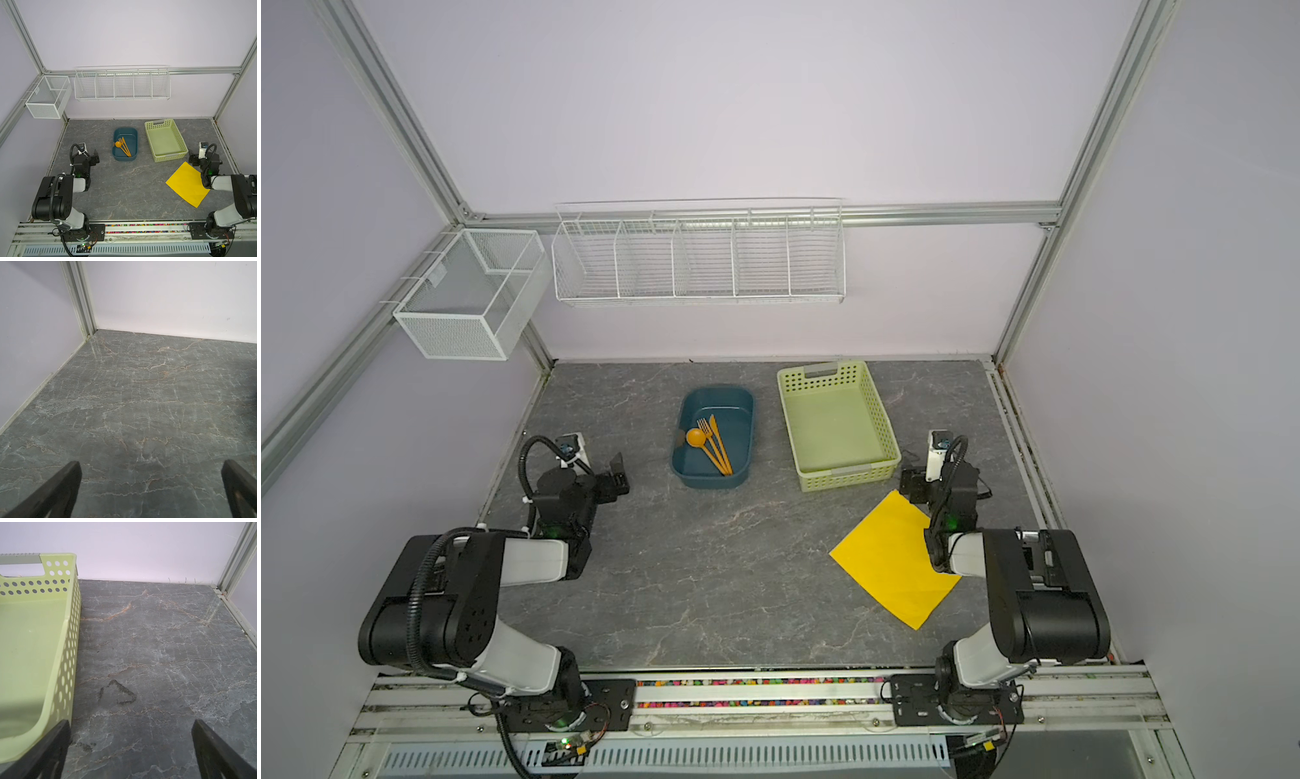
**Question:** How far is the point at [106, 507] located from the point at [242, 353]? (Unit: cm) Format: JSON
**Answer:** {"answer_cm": 37.7}

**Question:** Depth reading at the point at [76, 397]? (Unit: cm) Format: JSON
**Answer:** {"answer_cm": 26.9}

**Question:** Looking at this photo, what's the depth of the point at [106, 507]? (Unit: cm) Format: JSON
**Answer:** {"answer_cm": 15.8}

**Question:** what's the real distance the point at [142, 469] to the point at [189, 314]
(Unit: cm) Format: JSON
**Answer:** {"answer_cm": 36.8}

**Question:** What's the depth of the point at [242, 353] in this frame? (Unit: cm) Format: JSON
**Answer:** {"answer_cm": 30.4}

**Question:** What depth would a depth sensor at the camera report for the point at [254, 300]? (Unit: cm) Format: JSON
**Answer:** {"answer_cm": 30.5}

